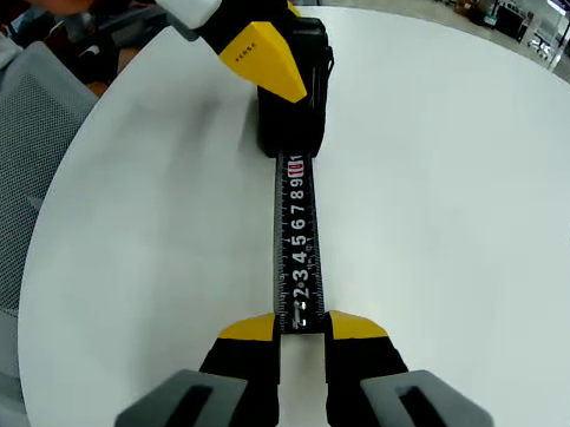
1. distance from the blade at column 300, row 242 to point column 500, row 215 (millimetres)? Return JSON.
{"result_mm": 163}
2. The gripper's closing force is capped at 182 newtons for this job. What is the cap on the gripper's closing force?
The closing force is capped at 182 newtons.
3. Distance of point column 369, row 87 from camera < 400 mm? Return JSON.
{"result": true}
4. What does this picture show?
A gripper with yellow-tipped fingers is at the end of a black tape measure that has been pulled out over a white table.
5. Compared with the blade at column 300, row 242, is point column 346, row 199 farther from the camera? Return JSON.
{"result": true}
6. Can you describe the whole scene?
A black tape measure with white numbers is stretched out above a white table with a curved edge, with a pair of yellow-tipped gripper fingers at its near end. Another yellow-tipped device is at the black case at the far end. A grey mesh chair is on the left, and part of a room shows in the top right corner.
